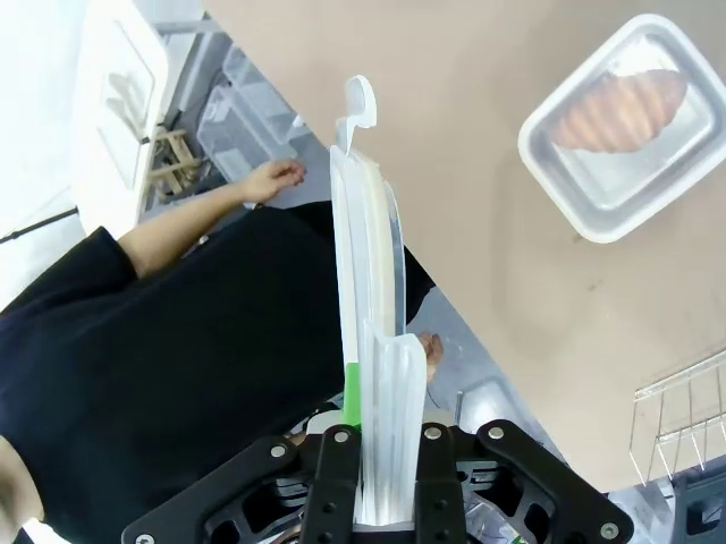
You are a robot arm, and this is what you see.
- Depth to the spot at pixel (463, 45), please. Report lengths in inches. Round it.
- ~15 in
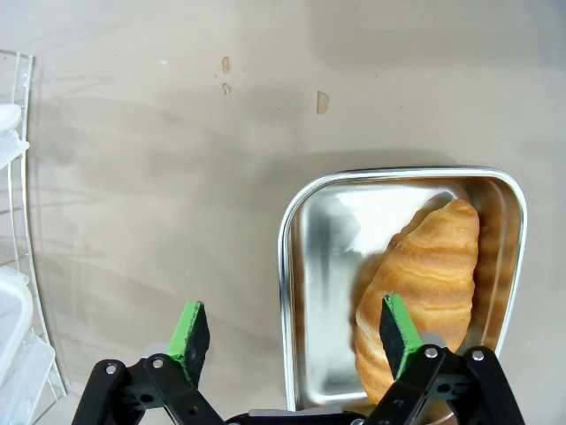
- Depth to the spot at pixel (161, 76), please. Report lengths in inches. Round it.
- ~7 in
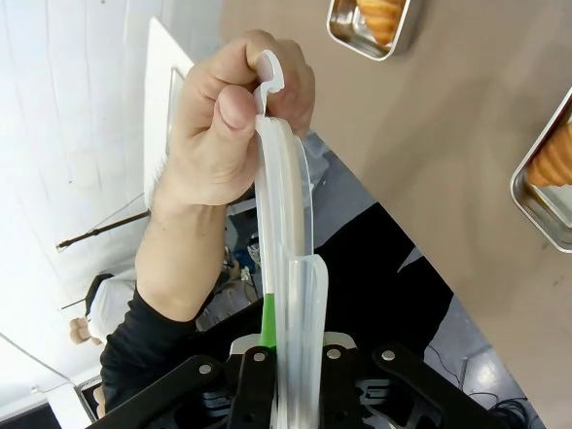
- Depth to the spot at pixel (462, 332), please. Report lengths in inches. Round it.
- ~61 in
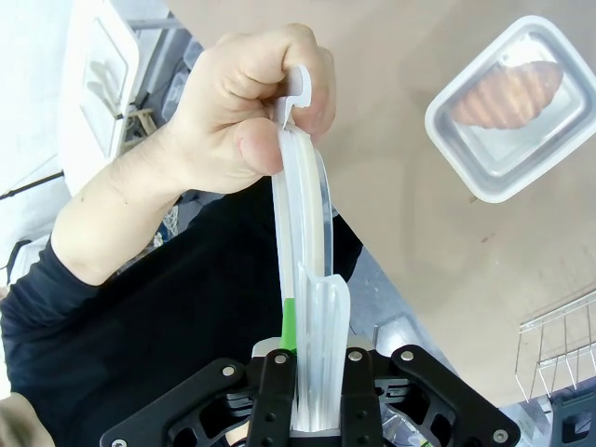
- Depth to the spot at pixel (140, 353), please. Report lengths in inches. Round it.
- ~15 in
